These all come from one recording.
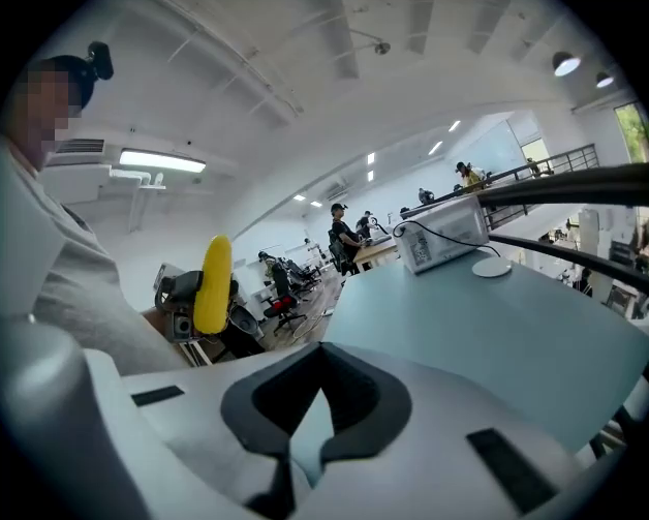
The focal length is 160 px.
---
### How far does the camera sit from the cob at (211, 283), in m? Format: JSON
{"estimate_m": 0.21}

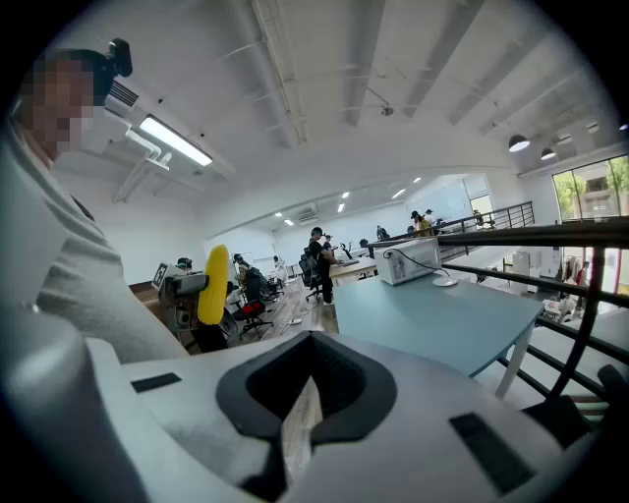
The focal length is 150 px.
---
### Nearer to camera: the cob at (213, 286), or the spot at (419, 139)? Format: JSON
{"estimate": "cob at (213, 286)"}

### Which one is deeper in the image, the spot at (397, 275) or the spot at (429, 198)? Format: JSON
{"estimate": "spot at (429, 198)"}

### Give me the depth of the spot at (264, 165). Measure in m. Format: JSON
{"estimate_m": 2.73}

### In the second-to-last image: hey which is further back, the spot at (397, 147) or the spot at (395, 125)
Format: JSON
{"estimate": "spot at (397, 147)"}

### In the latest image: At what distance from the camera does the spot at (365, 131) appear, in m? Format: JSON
{"estimate_m": 2.51}

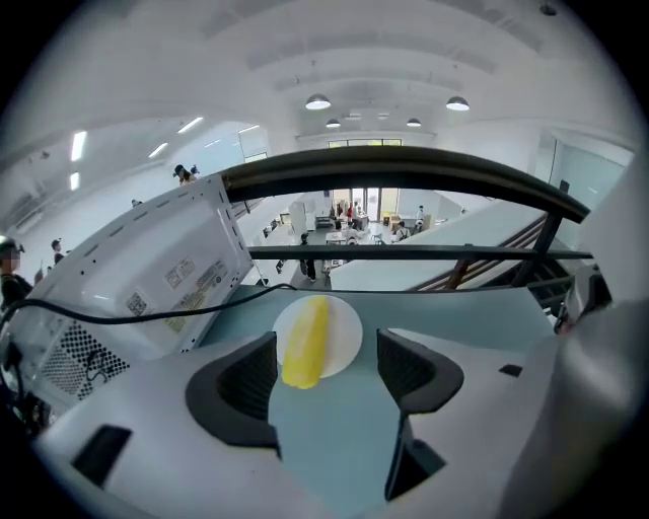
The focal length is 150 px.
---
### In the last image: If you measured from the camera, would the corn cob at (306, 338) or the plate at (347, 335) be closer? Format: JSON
{"estimate": "corn cob"}

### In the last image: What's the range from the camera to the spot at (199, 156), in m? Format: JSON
{"estimate_m": 3.76}

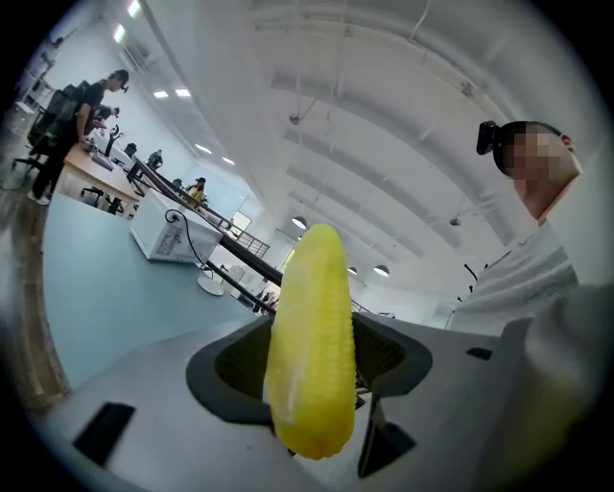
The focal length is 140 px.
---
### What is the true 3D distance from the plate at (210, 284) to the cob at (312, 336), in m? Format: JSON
{"estimate_m": 0.82}

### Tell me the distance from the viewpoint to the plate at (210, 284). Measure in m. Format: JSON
{"estimate_m": 0.69}

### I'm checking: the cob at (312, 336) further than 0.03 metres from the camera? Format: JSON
{"estimate": true}

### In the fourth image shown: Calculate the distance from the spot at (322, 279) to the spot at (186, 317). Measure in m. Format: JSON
{"estimate_m": 0.56}

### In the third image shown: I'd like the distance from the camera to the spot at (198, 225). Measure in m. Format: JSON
{"estimate_m": 0.21}

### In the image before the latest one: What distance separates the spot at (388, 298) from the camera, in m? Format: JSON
{"estimate_m": 0.30}

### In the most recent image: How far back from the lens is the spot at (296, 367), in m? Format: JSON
{"estimate_m": 0.08}

